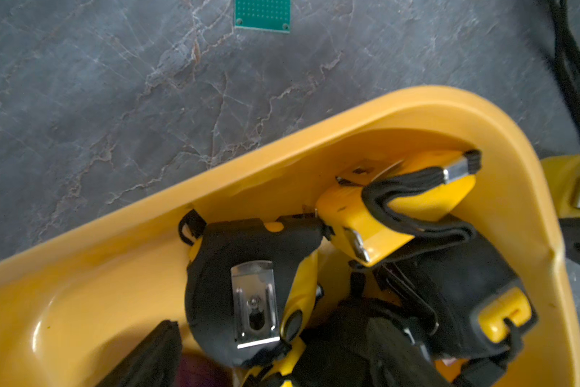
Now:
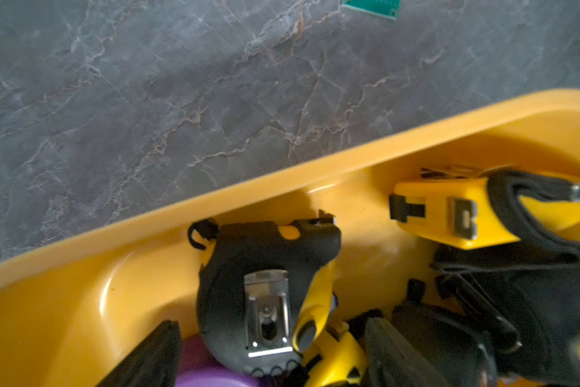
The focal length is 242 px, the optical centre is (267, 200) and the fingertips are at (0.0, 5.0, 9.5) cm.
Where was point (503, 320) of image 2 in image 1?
[423, 304]
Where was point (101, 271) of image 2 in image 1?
[33, 309]
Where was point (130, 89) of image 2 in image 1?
[34, 138]
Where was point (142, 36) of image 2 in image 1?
[39, 85]
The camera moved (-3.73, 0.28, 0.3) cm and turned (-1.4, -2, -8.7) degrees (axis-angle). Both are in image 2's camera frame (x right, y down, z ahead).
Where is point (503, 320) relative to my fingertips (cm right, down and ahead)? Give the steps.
Match in image 1: (423, 304)
Lens distortion: small
Without the rotation = (423, 304) rotated by (1.4, 2, 8.7) degrees = (416, 322)
Shift in x = 416 − 503 = -87 px
Pixels from centre = 416 − 267 = 149 px
Depth = (focal length × move right − pixels from centre × move ahead) / shift = (242 × (-3.73) − 149 × 0.3) / (-87) = (-902.66 − 44.7) / (-87) = -947.36 / (-87) = 10.9 cm
Right of the camera ≈ 10.7 cm
Down from the camera ≈ 5.1 cm
Offset = (right, down, depth) − fingertips = (10.7, 5.1, 10.9) − (0.0, 5.0, 9.5) = (10.7, 0.1, 1.4) cm
Would the fingertips close on that exact spot? no
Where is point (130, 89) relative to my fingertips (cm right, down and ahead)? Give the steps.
Match in image 1: (34, 138)
Lens distortion: small
Without the rotation = (34, 138) rotated by (1.4, 2, 8.7) degrees = (60, 101)
Shift in x = 60 − 130 = -70 px
Pixels from centre = 60 − 267 = -207 px
Depth = (focal length × move right − pixels from centre × move ahead) / shift = (242 × (-3.73) − (-207) × 0.3) / (-70) = (-902.66 − (-62.1)) / (-70) = -840.56 / (-70) = 12.0 cm
Right of the camera ≈ -6.8 cm
Down from the camera ≈ -5.1 cm
Offset = (right, down, depth) − fingertips = (-6.8, -5.1, 12.0) − (0.0, 5.0, 9.5) = (-6.8, -10.1, 2.5) cm
Would the fingertips close on that exact spot? no
